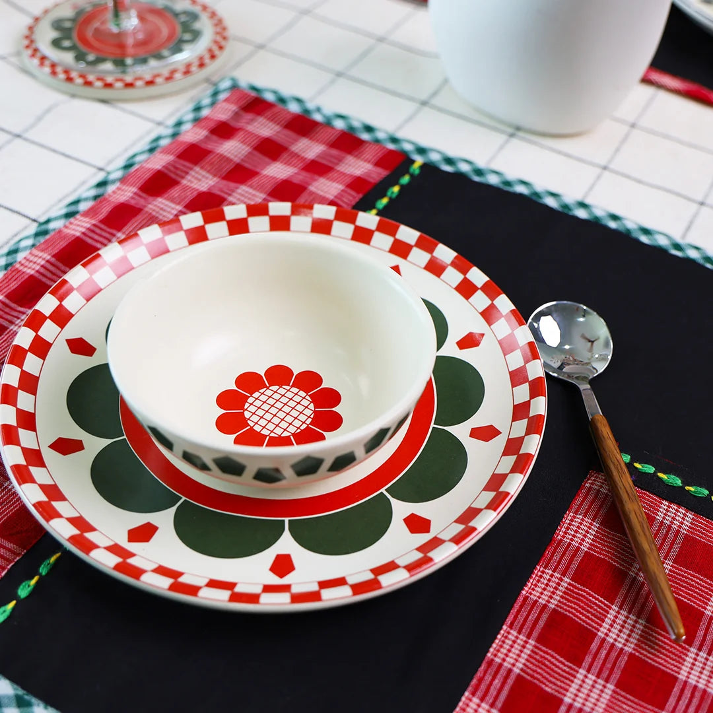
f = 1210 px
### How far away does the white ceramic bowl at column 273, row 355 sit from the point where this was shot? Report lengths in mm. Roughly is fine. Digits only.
570

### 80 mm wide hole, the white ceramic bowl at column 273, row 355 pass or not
No

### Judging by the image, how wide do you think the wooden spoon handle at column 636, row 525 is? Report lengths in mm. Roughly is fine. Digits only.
10

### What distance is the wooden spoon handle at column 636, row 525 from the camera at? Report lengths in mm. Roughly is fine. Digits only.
515

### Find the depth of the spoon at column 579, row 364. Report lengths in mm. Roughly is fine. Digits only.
590

